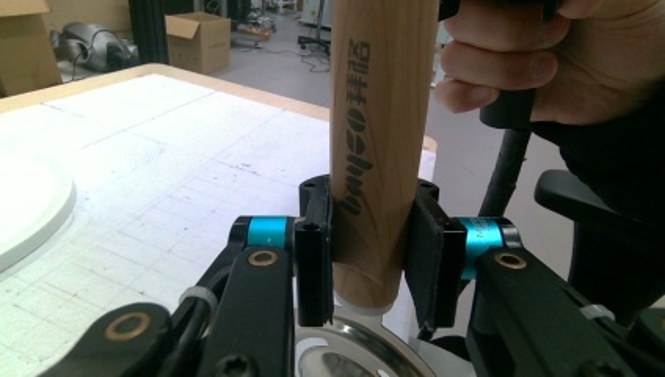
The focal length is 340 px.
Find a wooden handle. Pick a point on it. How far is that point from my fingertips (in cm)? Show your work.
Where the fingertips would meet: pixel (361, 210), depth ≈ 11.4 cm
Wooden handle: pixel (385, 29), depth ≈ 7.3 cm
Ahead = object depth − fingertip depth = 7.3 − 11.4 = -4.1 cm
Right of the fingertips ≈ 0.2 cm
Down from the fingertips ≈ -4.1 cm
Total distance = √(ahead² + right² + down²) = √((-4.1)² + 0.2² + (-4.1)²) = 5.8 cm
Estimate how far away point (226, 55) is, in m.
2.761
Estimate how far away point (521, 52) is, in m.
0.140
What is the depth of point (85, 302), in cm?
22.1
